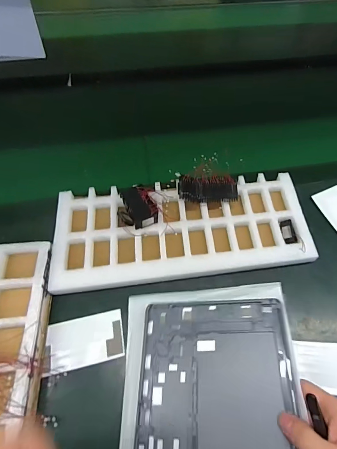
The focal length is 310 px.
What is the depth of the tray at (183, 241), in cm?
47.9
